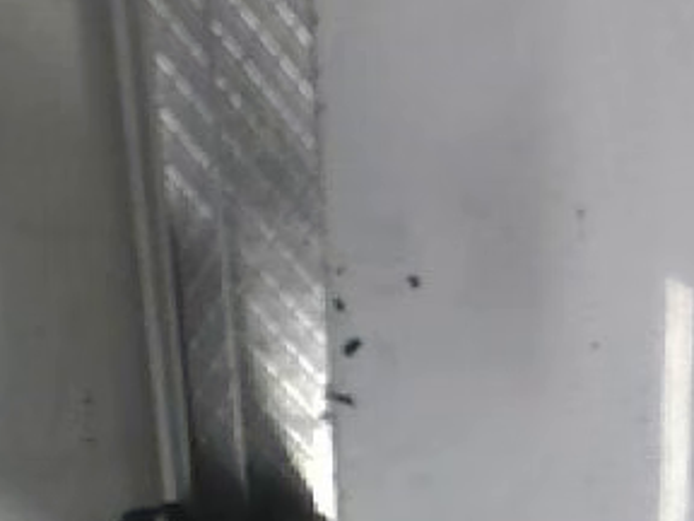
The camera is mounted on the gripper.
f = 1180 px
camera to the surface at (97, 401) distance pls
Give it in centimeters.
10.8 cm
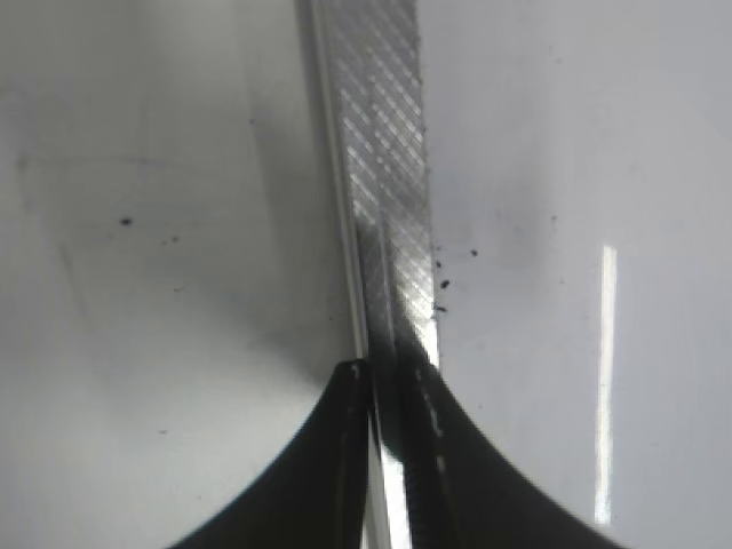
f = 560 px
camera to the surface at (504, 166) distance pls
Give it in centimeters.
10.9 cm
